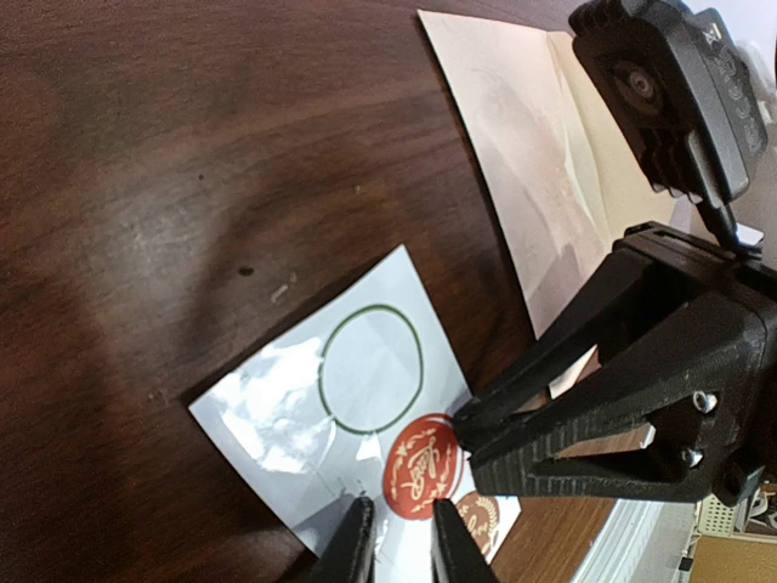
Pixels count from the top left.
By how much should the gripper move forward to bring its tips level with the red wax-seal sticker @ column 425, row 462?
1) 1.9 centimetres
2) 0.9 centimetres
1

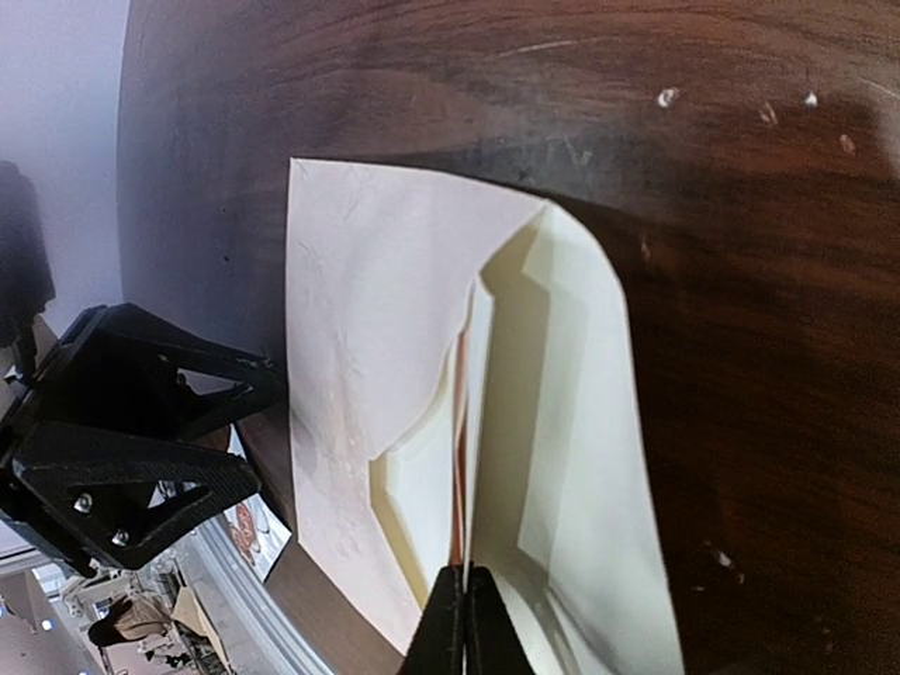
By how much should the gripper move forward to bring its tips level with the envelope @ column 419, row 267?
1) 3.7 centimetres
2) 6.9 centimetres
1

